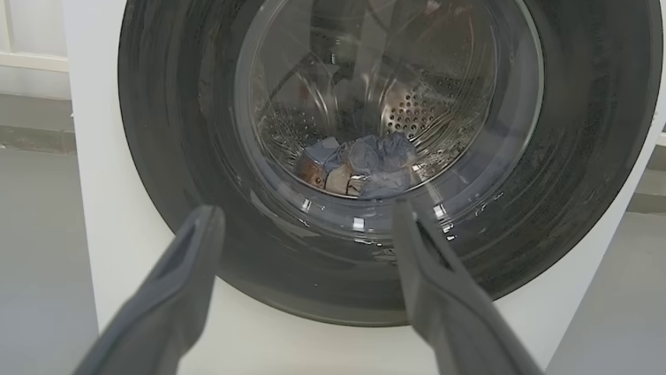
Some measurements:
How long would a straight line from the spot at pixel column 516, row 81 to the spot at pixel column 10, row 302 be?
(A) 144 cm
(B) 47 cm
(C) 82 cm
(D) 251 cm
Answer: C
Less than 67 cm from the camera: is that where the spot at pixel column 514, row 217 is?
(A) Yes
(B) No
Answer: A
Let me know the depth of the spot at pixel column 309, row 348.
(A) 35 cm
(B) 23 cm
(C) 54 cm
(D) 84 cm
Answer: C
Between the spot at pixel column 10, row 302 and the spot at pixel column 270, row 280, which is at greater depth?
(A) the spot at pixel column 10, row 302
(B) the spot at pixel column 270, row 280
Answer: A
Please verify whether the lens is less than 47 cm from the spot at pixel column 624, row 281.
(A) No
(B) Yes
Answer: A
